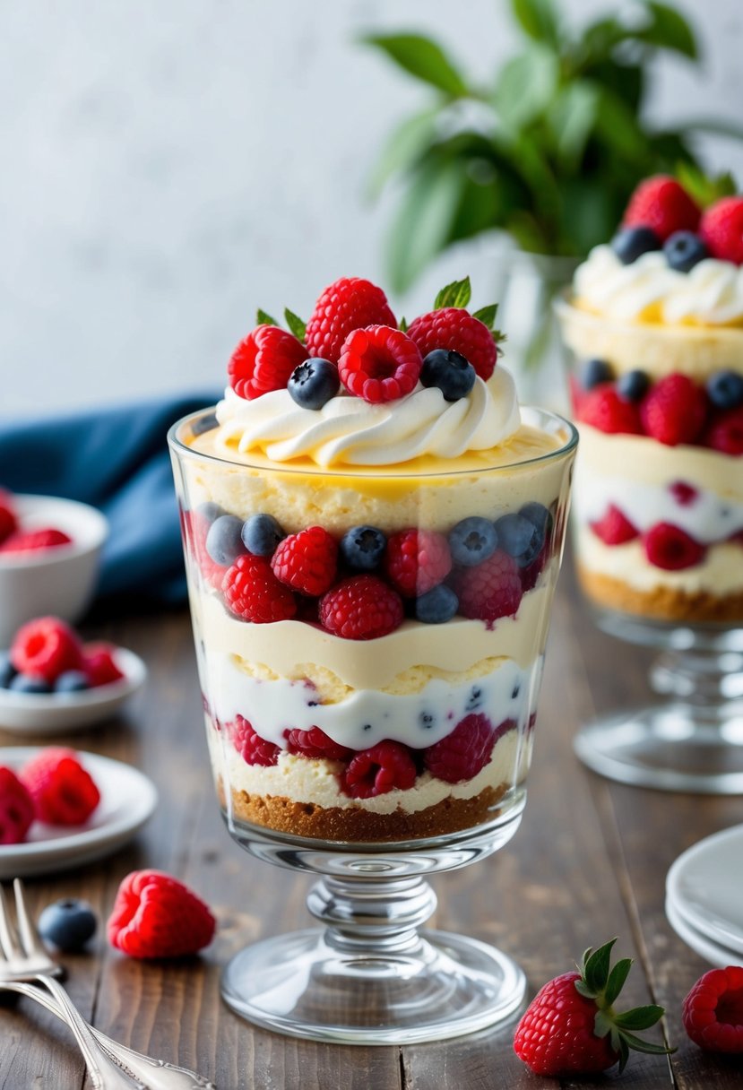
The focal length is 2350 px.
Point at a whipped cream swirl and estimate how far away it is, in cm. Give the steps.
Location: (369, 425)
Edge pixels: (217, 434), (520, 417)
Apparent size = sqrt((520 - 217)^2 + (434 - 417)^2) = 303 px
Real size ≈ 7.0 cm
Depth = focal length * real size / apparent size = 2350 * 7.0 / 303 = 54.3 cm
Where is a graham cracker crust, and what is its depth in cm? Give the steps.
Location: (363, 817)
Edge pixels: (223, 807), (496, 816)
Apparent size = sqrt((496 - 223)^2 + (816 - 807)^2) = 273 px
Real size ≈ 6.4 cm
Depth = focal length * real size / apparent size = 2350 * 6.4 / 273 = 55.1 cm
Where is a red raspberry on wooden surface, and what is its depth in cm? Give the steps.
Location: (158, 917)
Edge pixels: (114, 907), (213, 929)
Apparent size = sqrt((213 - 114)^2 + (929 - 907)^2) = 101 px
Real size ≈ 2.6 cm
Depth = focal length * real size / apparent size = 2350 * 2.6 / 101 = 60.5 cm
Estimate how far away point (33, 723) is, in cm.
75.2
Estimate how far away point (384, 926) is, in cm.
59.2
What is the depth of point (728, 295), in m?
0.71
